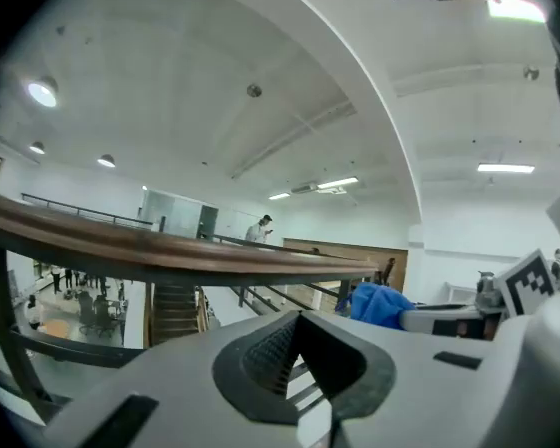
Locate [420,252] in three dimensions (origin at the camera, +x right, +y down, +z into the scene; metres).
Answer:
(3.621, 0.687, 2.914)

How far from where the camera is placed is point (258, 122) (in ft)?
10.46

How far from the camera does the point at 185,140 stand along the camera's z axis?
13.625 ft

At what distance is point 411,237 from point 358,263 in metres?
3.95

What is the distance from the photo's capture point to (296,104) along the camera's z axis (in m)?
2.48

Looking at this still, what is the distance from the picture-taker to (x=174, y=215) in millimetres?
6617

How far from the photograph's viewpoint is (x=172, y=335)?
2851 mm

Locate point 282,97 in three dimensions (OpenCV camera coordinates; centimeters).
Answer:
(-1.1, -234.8, 239.3)

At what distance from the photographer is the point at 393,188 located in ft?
12.71

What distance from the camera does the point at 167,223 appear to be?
639.6cm

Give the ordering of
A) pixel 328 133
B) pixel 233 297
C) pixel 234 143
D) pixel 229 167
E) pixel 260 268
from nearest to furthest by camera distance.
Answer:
pixel 260 268 → pixel 233 297 → pixel 328 133 → pixel 234 143 → pixel 229 167

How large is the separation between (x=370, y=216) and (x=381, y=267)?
64.61 inches

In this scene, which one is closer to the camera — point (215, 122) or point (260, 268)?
point (260, 268)

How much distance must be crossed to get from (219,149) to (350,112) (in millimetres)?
3976

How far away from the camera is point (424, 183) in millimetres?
2971

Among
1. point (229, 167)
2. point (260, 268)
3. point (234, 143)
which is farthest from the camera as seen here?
point (229, 167)

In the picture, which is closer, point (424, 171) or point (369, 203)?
point (424, 171)

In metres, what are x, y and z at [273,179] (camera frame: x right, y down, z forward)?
(-0.264, -1.718, 5.778)

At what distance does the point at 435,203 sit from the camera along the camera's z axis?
270.6 centimetres

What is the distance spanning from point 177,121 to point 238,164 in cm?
247.5

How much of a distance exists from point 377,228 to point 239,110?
15.788 ft

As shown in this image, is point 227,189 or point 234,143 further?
point 227,189

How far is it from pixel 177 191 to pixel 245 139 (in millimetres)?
3407
